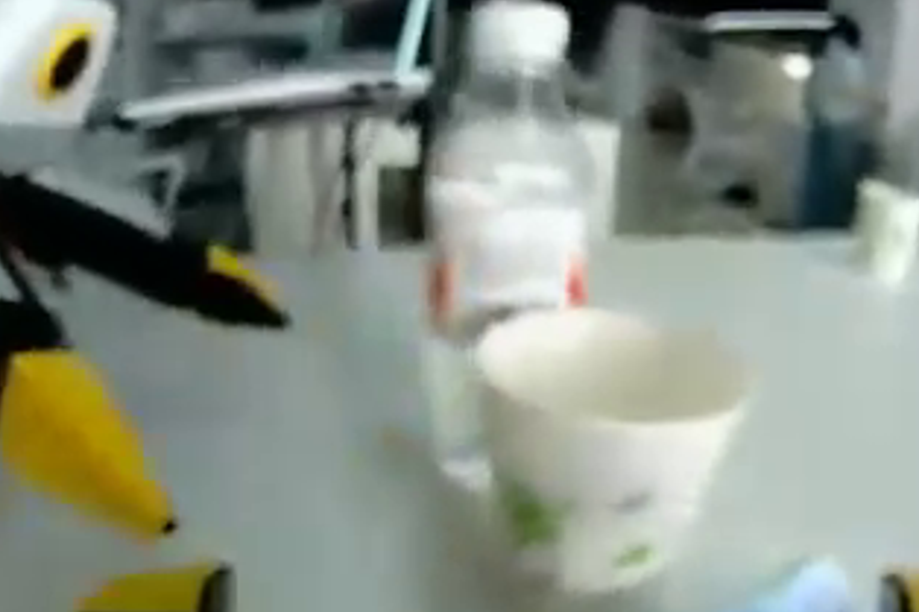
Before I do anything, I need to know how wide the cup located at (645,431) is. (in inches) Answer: About 2.5 inches
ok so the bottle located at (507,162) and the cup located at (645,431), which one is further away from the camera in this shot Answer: The bottle
